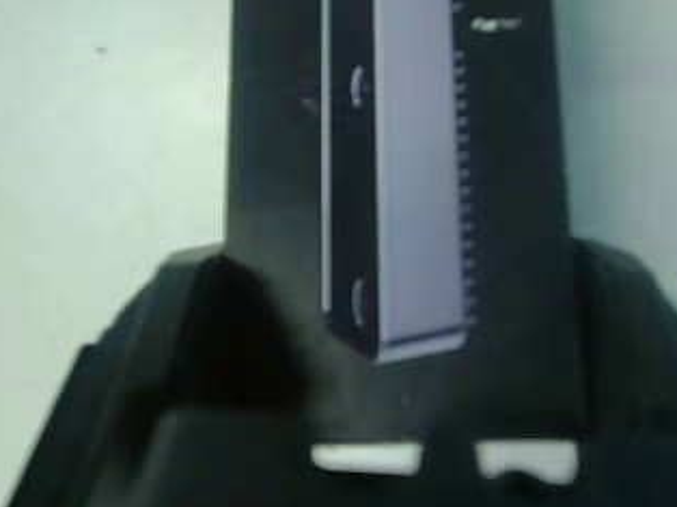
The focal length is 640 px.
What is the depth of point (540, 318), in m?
0.096
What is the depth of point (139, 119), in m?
0.171
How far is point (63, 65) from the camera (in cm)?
17.3
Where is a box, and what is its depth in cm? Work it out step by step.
Location: (395, 210)
Endpoints: (231, 137), (557, 110)
Size in pixels = √((557 - 231)² + (137 - 110)²) = 327 px
Physical size ≈ 5.4 cm
Distance from the camera = focal length × physical size / size in pixels = 640 × 5.4 / 327 = 10.6 cm
